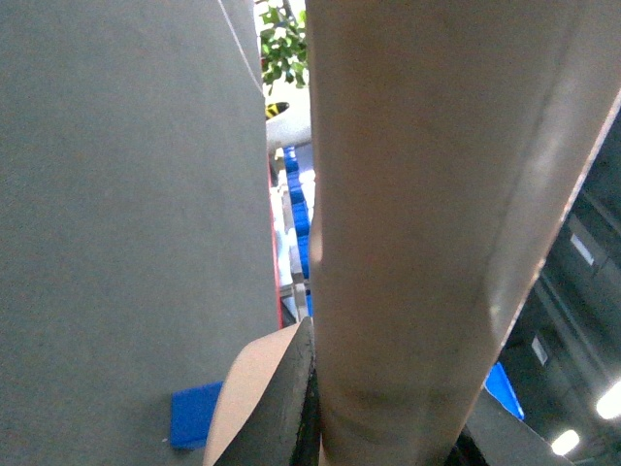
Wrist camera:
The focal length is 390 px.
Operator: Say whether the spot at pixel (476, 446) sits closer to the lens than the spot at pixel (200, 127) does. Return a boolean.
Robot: True
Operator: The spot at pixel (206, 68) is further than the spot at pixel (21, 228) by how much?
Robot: Approximately 23.6 inches.
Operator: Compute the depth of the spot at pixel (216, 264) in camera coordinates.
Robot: Approximately 24.5 inches.
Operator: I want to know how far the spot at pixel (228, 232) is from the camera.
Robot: Approximately 28.6 inches.
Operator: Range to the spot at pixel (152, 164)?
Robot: Approximately 19.8 inches.
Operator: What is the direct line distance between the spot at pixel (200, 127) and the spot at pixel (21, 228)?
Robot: Approximately 20.3 inches.
